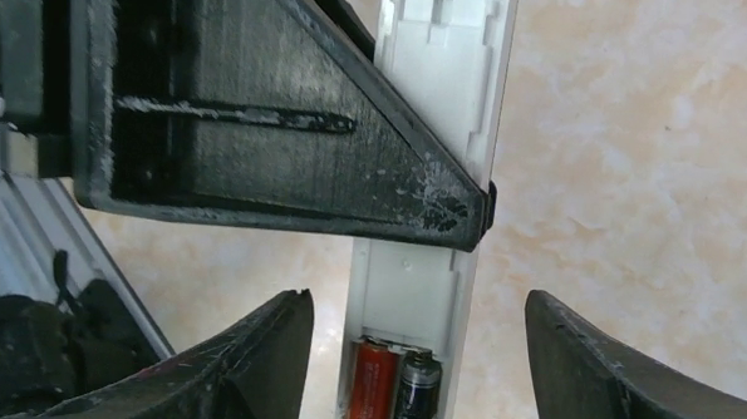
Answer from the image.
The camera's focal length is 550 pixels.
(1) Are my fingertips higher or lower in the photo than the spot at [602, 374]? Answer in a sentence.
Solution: The fingertips are higher in the photo.
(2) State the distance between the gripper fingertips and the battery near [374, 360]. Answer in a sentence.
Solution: The distance from the fingertips to the battery near [374, 360] is 2.1 cm.
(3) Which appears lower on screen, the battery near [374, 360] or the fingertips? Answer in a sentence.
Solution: In the picture, the battery near [374, 360] appears lower than the fingertips.
